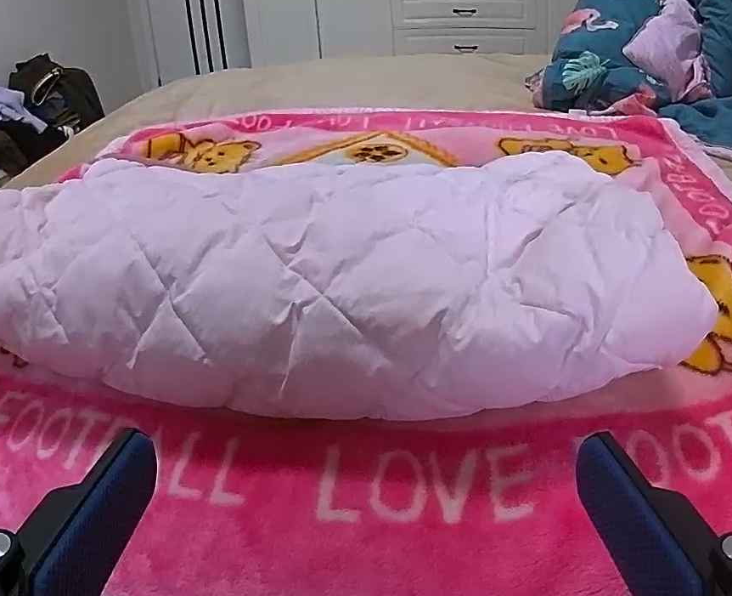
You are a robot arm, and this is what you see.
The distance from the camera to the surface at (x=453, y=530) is 24.7 centimeters.
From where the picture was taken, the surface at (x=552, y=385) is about 25.5 centimeters away.
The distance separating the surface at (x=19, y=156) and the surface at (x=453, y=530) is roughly 191.2 centimeters.
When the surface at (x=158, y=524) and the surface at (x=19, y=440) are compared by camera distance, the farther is the surface at (x=19, y=440).
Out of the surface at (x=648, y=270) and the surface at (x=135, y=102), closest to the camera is the surface at (x=648, y=270).
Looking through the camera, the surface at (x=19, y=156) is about 151.8 centimeters away.
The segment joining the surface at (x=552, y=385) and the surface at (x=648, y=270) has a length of 7.9 centimeters.
